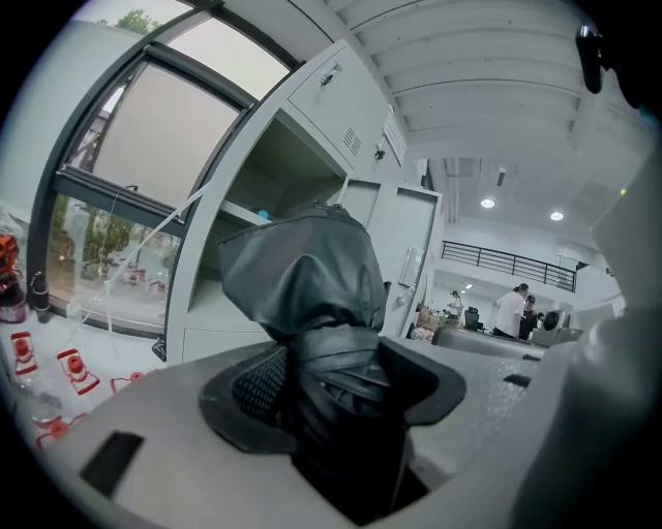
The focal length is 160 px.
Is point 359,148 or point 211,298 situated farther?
point 359,148

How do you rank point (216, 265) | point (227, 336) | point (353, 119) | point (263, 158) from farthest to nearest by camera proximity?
point (216, 265), point (263, 158), point (353, 119), point (227, 336)

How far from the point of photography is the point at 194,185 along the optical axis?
63.5cm

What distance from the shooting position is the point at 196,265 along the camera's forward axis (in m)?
0.20

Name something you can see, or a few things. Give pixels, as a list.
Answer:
- umbrella (310, 300)

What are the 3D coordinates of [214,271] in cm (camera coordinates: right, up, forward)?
(-45.8, -2.9, 52.5)

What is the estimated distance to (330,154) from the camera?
34.6 cm

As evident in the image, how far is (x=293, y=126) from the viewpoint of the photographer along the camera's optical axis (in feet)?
0.89

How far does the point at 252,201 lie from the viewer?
0.60 metres

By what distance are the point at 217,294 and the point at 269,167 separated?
0.50 metres

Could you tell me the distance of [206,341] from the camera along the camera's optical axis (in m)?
0.23

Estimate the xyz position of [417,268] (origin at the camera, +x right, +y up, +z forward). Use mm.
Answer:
(192, -10, 326)

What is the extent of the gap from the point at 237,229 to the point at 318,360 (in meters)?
0.68

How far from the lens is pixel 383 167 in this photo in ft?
1.74

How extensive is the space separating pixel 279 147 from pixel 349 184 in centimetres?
23.7

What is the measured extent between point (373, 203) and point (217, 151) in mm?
918

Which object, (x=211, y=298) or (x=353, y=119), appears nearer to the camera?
(x=211, y=298)

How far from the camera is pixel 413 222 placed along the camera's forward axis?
35.1 cm
